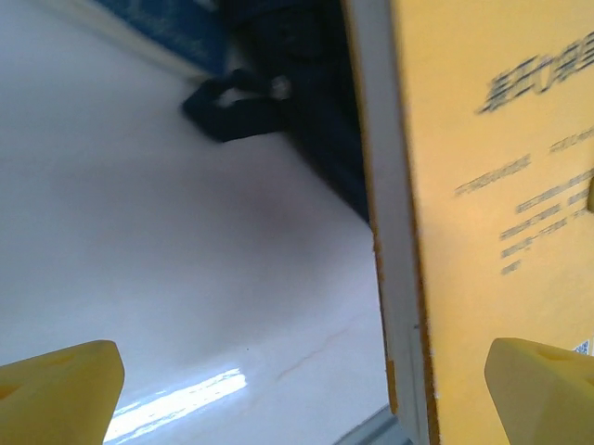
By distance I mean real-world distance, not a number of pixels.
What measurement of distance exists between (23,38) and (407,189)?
0.593 feet

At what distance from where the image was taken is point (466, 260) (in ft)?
0.382

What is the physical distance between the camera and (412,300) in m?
0.118

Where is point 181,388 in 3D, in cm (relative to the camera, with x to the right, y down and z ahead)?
(-6.2, 9.0, 19.5)

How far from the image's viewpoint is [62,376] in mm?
74

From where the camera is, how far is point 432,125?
9.7 centimetres

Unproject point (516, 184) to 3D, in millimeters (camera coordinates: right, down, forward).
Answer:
(70, -12, 115)

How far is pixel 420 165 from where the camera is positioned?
99 mm

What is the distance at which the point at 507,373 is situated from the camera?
8.5cm

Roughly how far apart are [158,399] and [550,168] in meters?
0.201

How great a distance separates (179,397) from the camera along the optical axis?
0.194m

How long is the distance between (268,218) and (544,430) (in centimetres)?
19.5

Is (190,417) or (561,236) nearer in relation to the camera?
(561,236)

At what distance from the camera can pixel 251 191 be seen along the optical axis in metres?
0.242

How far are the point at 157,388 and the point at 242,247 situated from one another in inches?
3.60

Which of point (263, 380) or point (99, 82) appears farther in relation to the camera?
point (263, 380)

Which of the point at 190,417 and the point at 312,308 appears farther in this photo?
the point at 312,308
